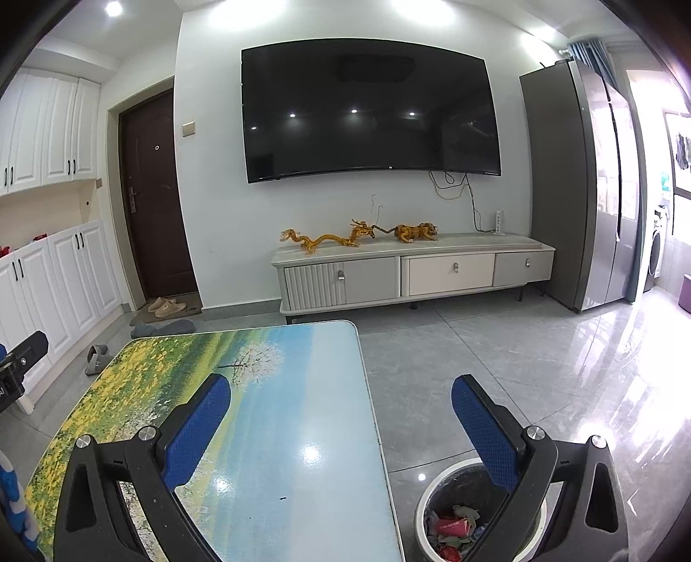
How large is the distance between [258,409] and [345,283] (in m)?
1.03

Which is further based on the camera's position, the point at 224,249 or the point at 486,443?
the point at 224,249

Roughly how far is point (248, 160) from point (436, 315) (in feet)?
4.49

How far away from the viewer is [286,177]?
132.1 cm

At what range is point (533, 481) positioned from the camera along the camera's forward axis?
4.3 cm

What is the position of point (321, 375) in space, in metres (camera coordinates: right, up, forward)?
(-0.031, -0.115, 0.400)

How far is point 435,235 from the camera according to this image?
1.43 m

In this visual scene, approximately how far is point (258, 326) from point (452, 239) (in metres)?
1.28

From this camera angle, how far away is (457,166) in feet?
4.44

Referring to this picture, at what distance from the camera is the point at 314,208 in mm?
1450

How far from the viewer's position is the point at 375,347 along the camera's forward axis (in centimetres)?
124.1

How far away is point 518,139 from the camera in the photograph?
1.34m

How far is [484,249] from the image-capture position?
134.6cm

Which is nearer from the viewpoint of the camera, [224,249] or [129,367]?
[129,367]

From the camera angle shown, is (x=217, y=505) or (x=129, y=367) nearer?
(x=217, y=505)

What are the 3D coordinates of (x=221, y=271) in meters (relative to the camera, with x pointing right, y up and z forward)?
(-0.751, 0.188, 1.552)

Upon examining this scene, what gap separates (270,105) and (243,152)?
1.030 feet

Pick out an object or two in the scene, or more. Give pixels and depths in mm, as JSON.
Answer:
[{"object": "grey floor tiles", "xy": [497, 368], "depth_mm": 990}, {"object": "tabletop", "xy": [277, 432], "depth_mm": 301}, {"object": "trash bin", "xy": [421, 508], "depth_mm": 329}]
